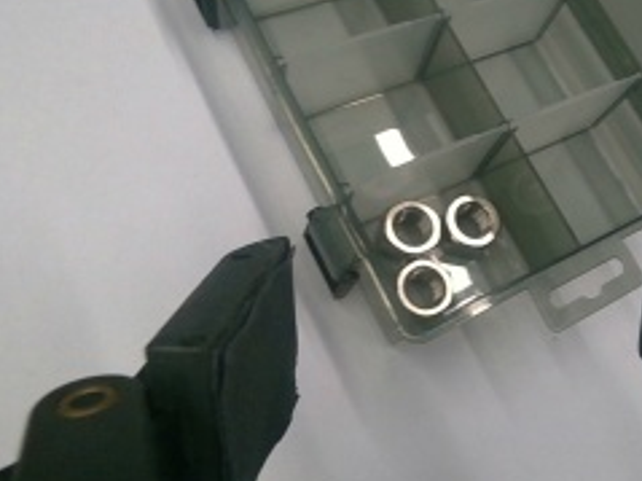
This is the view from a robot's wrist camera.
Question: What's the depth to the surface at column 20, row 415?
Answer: 0.192 meters

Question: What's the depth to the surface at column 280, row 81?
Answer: 0.190 meters

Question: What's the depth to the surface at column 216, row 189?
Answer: 0.220 meters

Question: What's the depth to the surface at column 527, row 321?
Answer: 0.213 meters

